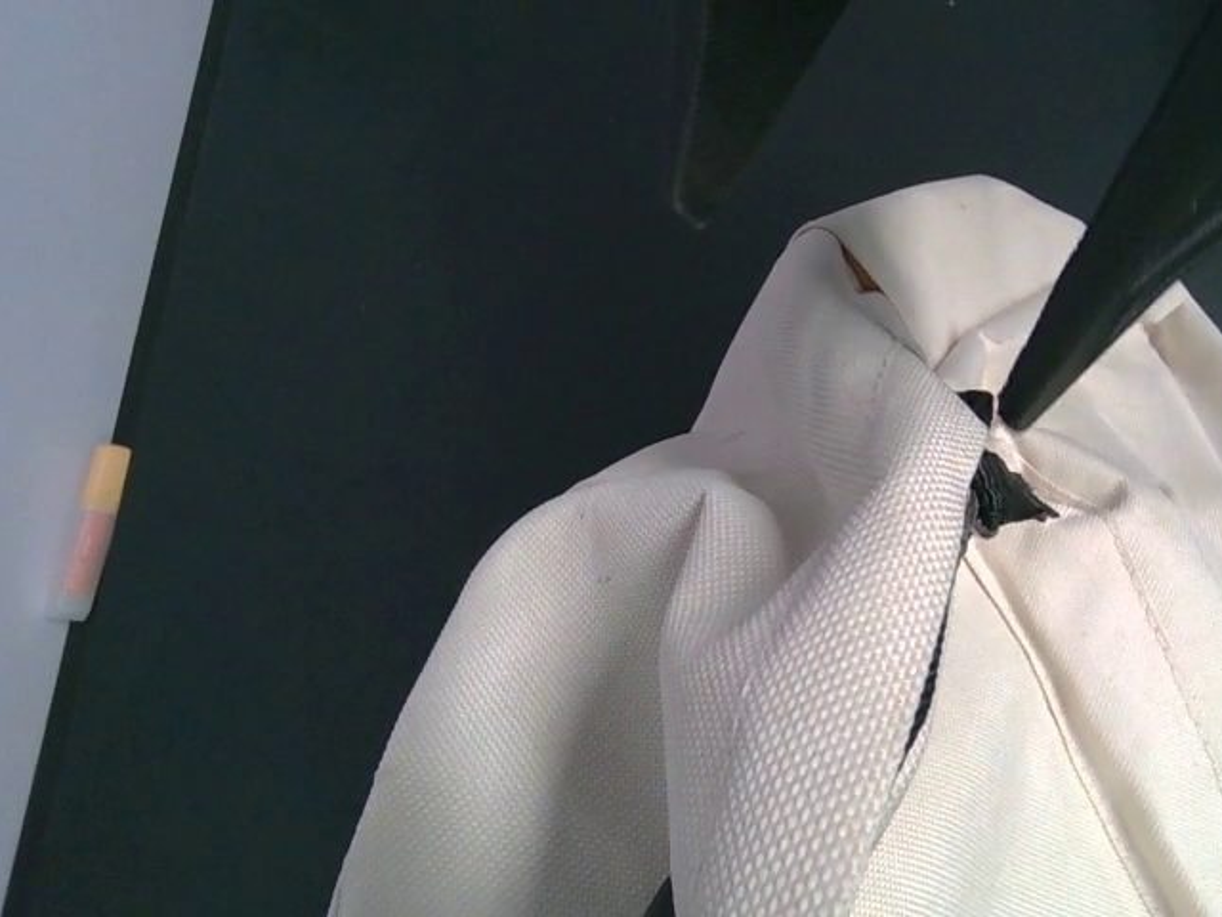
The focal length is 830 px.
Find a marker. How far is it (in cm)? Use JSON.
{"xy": [111, 459], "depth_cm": 55.3}
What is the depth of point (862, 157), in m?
0.472
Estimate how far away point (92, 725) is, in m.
0.509
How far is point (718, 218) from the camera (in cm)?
48.5
